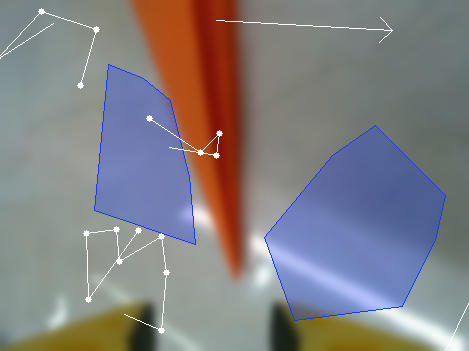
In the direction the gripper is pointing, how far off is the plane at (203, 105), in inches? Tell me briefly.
Around 3.2 in to go.
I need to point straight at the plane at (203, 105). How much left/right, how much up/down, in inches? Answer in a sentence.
Adjust 0.1 in left and 1.5 in up.
